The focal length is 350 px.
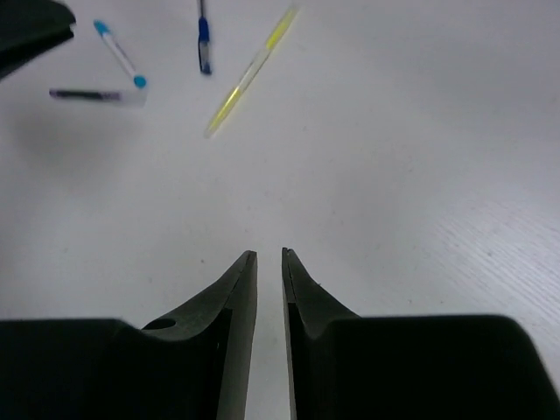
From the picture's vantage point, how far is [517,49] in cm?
26.0

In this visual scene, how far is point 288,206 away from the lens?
0.29 meters

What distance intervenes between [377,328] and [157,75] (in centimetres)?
39.9

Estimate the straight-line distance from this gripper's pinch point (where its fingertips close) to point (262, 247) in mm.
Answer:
144

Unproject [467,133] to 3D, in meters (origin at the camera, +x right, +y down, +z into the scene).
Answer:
(0.140, -0.060, 0.259)

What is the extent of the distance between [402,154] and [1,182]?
459 mm

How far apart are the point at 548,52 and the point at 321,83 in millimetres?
170

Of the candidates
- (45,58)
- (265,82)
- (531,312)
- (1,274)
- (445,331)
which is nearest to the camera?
(445,331)

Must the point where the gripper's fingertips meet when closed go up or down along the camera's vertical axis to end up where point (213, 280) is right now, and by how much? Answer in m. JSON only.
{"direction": "down", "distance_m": 0.040}

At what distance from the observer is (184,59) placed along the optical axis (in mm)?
363

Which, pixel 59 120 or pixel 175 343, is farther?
pixel 59 120

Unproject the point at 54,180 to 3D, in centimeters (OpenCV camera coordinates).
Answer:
(-25.7, -3.6, 38.7)

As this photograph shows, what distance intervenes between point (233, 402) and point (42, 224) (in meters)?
0.39

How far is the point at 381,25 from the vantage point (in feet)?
0.98

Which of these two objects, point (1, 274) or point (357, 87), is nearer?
point (357, 87)

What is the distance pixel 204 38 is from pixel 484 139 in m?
0.28

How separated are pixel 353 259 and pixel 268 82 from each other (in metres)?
0.18

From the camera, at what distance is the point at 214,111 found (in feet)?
1.10

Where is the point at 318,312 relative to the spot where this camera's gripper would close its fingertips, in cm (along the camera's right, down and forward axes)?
(1.4, 0.4, -6.9)

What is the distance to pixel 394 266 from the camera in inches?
10.10

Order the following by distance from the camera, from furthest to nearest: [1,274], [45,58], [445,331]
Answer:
[45,58]
[1,274]
[445,331]

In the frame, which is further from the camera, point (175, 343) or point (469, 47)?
point (469, 47)

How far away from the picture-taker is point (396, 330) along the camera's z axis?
0.108 feet

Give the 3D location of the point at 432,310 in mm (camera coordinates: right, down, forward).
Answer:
(106, 69, 243)

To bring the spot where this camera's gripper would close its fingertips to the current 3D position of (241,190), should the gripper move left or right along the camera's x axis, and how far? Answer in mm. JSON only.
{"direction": "left", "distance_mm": 31}

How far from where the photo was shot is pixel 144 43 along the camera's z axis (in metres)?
0.39

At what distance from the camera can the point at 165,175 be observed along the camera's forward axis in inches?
13.36
